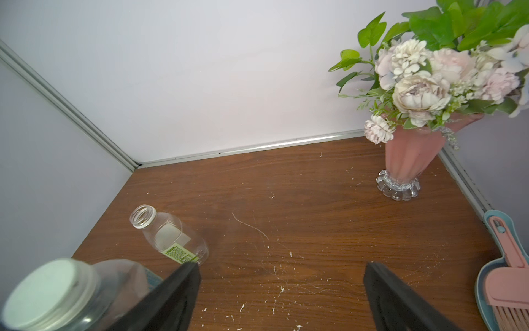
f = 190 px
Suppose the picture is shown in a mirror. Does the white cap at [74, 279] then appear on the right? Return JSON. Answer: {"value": "yes"}
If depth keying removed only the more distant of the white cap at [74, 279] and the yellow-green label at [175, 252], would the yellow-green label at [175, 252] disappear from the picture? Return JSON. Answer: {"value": "yes"}
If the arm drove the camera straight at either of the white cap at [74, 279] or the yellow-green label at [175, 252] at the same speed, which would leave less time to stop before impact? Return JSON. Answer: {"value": "the white cap"}
